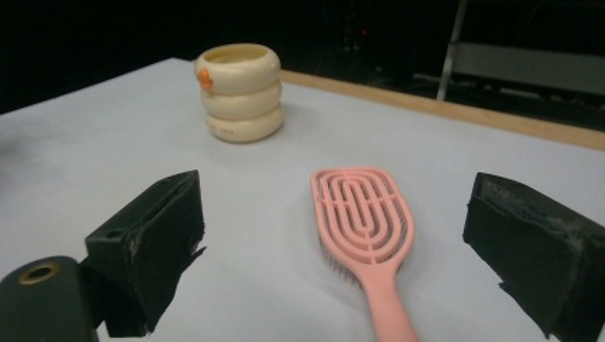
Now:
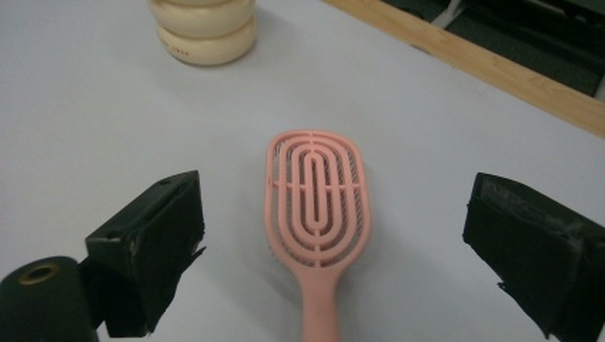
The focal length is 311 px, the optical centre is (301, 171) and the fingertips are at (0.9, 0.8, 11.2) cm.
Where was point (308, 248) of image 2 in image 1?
[362, 248]
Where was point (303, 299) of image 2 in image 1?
[367, 292]
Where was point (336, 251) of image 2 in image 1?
[387, 248]
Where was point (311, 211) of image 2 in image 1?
[358, 220]
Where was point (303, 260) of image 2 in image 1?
[359, 258]
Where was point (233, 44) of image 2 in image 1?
[266, 123]
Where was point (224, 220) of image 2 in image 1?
[279, 246]
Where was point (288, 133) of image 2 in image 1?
[325, 170]
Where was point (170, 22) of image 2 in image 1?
[218, 109]
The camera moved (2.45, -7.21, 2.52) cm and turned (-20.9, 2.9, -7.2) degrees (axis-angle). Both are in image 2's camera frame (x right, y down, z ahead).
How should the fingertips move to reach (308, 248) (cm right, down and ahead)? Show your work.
Same point in image 1: (362, 248)
Lens distortion: small
With the camera's turn undone = (362, 248) rotated by (20.9, -2.9, 7.2) degrees = (342, 139)
Disparity in y = 139 - 248 = -109 px
Pixels from centre = 139 - 171 = -32 px
Depth = (focal length · move down - pixels from centre · move ahead) / disparity = (311 · (-7.21) - (-32) · 2.52) / (-109) = (-2242.31 - (-80.64)) / (-109) = -2161.67 / (-109) = 19.8 cm
Right of the camera = (x - centre x) · depth / focal length = (308 - 301) · 19.8 / 311 = 0.4 cm
Down from the camera = (y - centre y) · depth / focal length = (248 - 171) · 19.8 / 311 = 4.9 cm
From the fingertips = (right, down, depth) - fingertips = (0.4, 4.9, 19.8) - (0.9, 0.8, 11.2) = (-0.5, 4.1, 8.6) cm
Would closing now pinch that exact spot? no
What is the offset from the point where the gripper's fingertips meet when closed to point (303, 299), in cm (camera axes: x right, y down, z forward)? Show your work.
Same point in image 1: (367, 292)
Lens distortion: small
With the camera's turn undone = (367, 292) rotated by (20.9, -2.9, 7.2) degrees = (339, 178)
Disparity in y = 178 - 299 = -121 px
Pixels from centre = 178 - 171 = 7 px
Depth = (focal length · move down - pixels from centre · move ahead) / disparity = (311 · (-7.21) - 7 · 2.52) / (-121) = (-2242.31 - 17.64) / (-121) = -2259.95 / (-121) = 18.7 cm
Right of the camera = (x - centre x) · depth / focal length = (303 - 301) · 18.7 / 311 = 0.1 cm
Down from the camera = (y - centre y) · depth / focal length = (299 - 171) · 18.7 / 311 = 7.7 cm
From the fingertips = (right, down, depth) - fingertips = (0.1, 7.7, 18.7) - (0.9, 0.8, 11.2) = (-0.8, 6.9, 7.5) cm
Would closing now pinch that exact spot? no
